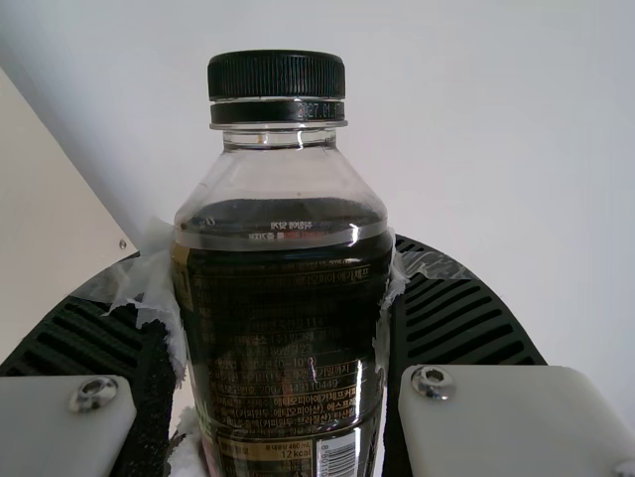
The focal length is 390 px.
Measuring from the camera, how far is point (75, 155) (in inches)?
21.91

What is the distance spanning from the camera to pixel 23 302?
0.432 meters

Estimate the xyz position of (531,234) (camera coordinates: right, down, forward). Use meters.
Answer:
(0.358, 0.003, 0.645)

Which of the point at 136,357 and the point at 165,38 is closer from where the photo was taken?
the point at 136,357

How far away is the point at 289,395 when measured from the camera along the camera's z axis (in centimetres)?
9.6

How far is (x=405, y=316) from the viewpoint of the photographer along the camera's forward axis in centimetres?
9.0

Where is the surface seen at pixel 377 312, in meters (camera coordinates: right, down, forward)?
(0.015, 0.021, 0.100)

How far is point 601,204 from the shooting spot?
2.001 ft

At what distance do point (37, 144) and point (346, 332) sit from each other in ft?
1.735

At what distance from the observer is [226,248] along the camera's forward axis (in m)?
0.088

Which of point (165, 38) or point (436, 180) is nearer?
point (165, 38)

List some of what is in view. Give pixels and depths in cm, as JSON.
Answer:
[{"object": "bottle", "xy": [289, 328], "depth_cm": 9.1}]

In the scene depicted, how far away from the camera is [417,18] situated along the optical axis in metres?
0.439

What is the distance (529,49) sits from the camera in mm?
462

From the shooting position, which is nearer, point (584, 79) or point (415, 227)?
point (584, 79)

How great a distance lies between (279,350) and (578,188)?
2.146 feet

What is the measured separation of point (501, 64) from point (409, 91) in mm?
115

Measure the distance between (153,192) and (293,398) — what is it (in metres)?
0.591
